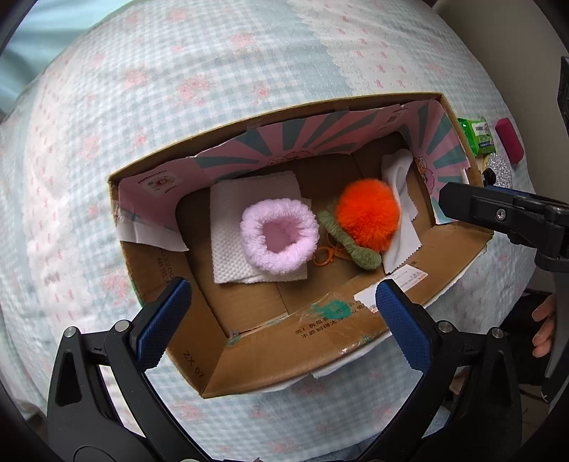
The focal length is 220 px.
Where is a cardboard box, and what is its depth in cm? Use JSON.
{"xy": [359, 331], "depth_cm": 14.0}
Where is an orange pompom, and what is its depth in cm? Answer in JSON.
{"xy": [368, 211], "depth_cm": 18.2}
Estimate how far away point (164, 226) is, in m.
0.172
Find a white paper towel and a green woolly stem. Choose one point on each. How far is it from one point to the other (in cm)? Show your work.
White paper towel: pixel (231, 213), depth ~ 20.0 cm
Green woolly stem: pixel (352, 245), depth ~ 19.0 cm
Offset in the image plane ~ 11.4 cm
Depth offset = 20.0 - 19.0 = 1.0 cm
Total distance = sqrt(offset in the image plane**2 + depth offset**2) = sqrt(11.4**2 + 1.0**2) = 11.4 cm
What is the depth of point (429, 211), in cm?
24.8
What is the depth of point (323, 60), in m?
0.250
